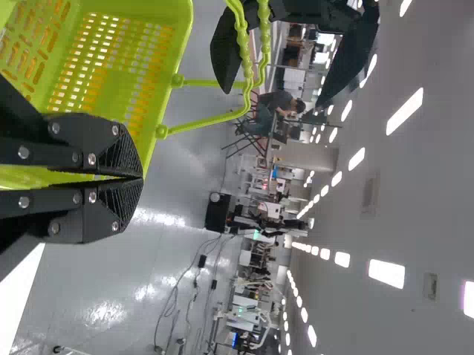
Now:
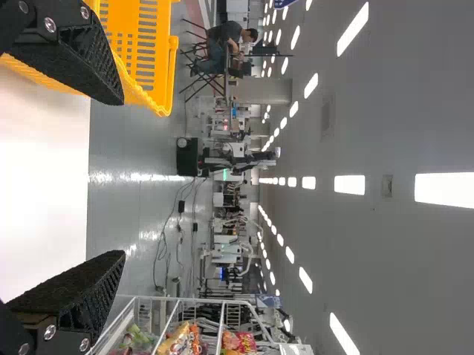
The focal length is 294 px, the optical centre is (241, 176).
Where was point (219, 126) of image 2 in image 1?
[258, 185]
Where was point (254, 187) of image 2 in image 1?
[286, 250]
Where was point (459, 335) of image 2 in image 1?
out of view
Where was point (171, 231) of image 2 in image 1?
[186, 286]
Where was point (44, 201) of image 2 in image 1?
out of view
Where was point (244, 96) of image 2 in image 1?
[288, 159]
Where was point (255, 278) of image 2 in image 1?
[271, 352]
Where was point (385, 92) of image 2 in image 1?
[435, 180]
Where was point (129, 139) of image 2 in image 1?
[159, 189]
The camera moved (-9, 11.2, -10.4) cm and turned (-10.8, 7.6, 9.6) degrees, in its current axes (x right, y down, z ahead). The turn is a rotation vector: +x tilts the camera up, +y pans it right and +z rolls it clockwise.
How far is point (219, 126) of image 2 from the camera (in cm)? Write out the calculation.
In image 1: (258, 185)
Lens distortion: small
With the camera's turn undone = (258, 185) rotated by (10.8, -7.6, -9.6) degrees = (216, 130)
Shift in y = 130 - 126 = 4 px, too small to triangulate
Depth ≈ 775.6 cm
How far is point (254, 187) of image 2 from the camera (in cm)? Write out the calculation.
In image 1: (286, 250)
Lens distortion: small
With the camera's turn undone = (286, 250) rotated by (10.8, -7.6, -9.6) degrees = (253, 188)
Shift in x = 253 - 254 = -1 px, too small to triangulate
Depth ≈ 958.1 cm
